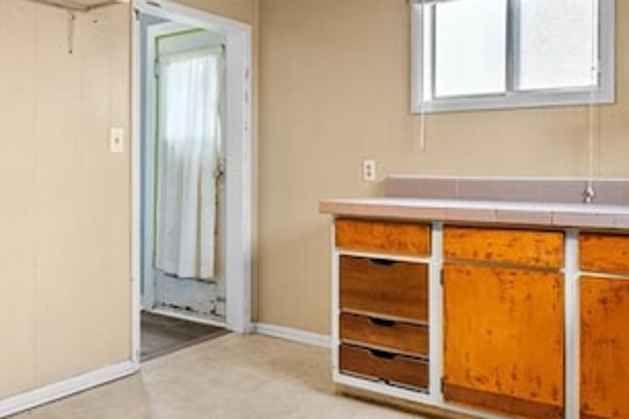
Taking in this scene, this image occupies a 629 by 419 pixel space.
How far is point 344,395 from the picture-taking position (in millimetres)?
2948

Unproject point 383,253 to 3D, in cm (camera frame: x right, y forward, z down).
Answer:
(33, 274, 20)

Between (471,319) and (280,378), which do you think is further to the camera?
(280,378)

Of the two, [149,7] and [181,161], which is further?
[181,161]

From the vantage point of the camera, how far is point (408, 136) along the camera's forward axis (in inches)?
134

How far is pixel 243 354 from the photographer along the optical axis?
12.0 feet

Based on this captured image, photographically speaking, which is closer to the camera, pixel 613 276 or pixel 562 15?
pixel 613 276

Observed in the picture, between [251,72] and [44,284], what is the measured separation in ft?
6.20

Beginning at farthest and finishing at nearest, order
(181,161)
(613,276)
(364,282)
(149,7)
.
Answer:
(181,161) > (149,7) > (364,282) > (613,276)

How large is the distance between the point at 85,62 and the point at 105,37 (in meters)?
0.19

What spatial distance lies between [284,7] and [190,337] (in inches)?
89.5

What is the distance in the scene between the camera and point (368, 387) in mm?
2833

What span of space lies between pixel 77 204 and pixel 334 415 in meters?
1.65

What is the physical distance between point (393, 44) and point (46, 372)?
2.52 m

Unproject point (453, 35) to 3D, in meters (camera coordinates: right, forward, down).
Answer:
(0.79, 3.28, -0.98)

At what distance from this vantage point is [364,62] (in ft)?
11.7

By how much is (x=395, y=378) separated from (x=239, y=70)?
2.33 metres

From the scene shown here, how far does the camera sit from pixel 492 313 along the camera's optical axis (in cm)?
243

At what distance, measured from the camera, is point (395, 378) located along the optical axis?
8.94 feet

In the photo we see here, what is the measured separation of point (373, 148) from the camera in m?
3.56

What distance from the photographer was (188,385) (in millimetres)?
3135

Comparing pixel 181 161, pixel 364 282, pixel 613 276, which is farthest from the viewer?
pixel 181 161

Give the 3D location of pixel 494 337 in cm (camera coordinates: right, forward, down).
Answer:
(75, 242, 53)
